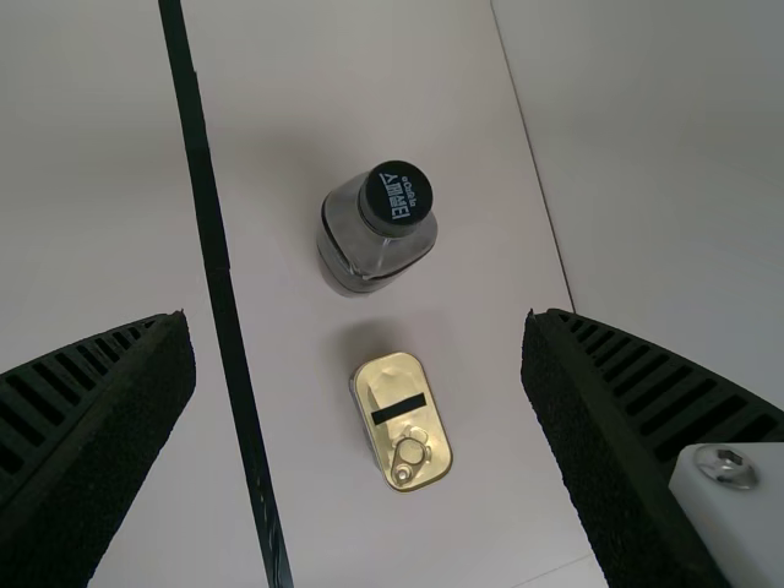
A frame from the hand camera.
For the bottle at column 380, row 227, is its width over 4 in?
No
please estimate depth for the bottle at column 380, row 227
26.3 cm
